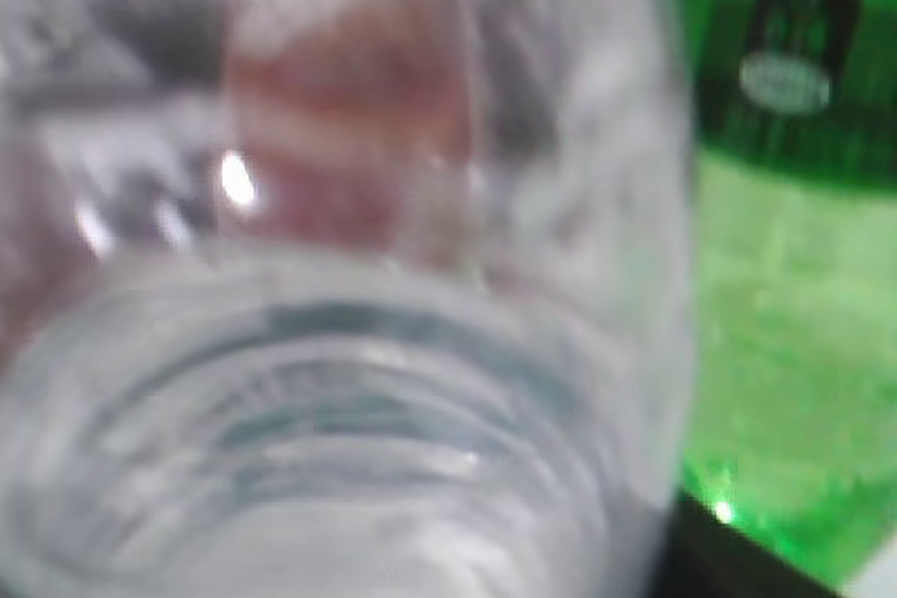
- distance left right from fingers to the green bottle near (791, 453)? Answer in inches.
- The TCP must translate sideways to align with the green bottle near (791, 453), by 2.8in right.
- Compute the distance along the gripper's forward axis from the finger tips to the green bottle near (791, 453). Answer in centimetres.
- The approach-axis offset between the TCP and the green bottle near (791, 453) is 1.3cm.
